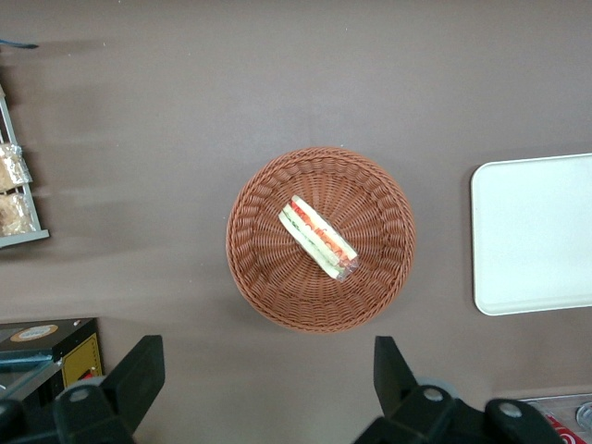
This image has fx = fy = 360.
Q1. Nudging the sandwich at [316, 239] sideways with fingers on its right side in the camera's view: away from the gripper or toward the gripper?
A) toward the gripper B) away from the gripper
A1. A

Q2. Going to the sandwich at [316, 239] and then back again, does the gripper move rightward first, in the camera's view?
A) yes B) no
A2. A

